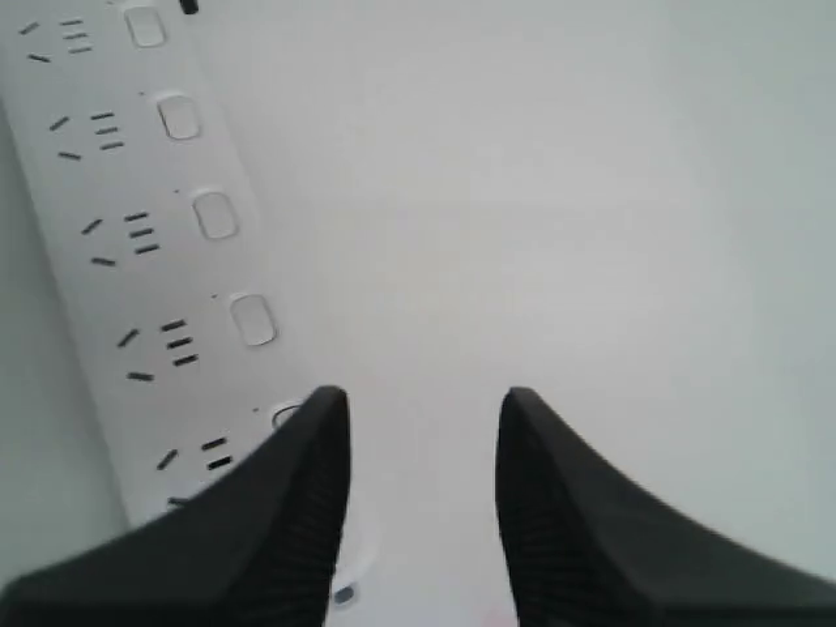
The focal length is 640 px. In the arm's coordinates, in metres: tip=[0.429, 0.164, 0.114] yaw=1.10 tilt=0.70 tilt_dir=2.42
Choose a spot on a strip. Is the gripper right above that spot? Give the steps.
Strip: pixel (118, 237)
Spot straight below the gripper: (342, 480)
Gap right in the image ≈ -0.086 m
Gap up in the image ≈ 0.080 m
Image right, in the arm's axes = (cos(yaw), sin(yaw)) = (cos(1.10), sin(1.10)) = (0.454, 0.891)
Image up, in the arm's axes = (-sin(yaw), cos(yaw)) = (-0.891, 0.454)
Move = gap right × image right + gap up × image up = -0.086 × (0.454, 0.891) + 0.080 × (-0.891, 0.454) = (-0.110, -0.040) m
Goal = tip + move = (0.429, 0.164) + (-0.110, -0.040) = (0.319, 0.124) m
Distance to move = √((-0.110)² + (-0.040)²) = 0.117 m
Lined up (within 0.02 m)? 0.117 ≥ 0.02, so no
